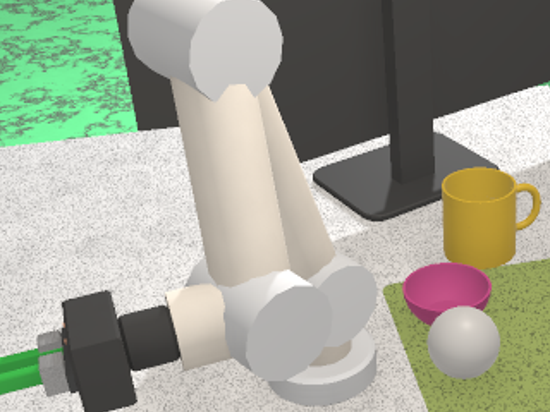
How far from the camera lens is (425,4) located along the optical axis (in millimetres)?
1367

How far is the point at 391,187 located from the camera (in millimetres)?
1459

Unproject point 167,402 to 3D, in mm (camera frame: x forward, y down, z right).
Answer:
(1129, 200, -107)

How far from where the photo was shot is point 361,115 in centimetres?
142.1

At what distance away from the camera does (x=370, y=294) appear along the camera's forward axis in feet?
3.509

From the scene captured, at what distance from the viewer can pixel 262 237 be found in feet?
2.940

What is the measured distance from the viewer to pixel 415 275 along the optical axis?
1214 mm

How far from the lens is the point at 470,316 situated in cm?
107.2

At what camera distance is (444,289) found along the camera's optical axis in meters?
1.226

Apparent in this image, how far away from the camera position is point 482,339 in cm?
106.2
